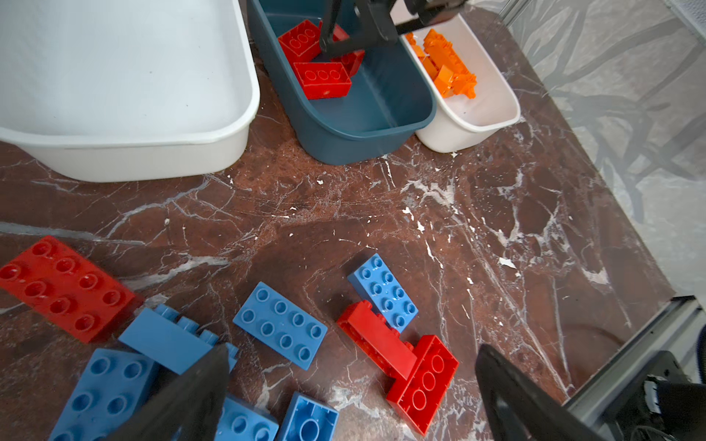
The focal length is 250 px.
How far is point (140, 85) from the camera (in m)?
0.229
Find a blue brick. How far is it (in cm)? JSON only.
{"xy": [270, 317], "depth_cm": 18.4}
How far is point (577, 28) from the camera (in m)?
0.571
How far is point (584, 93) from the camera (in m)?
0.575
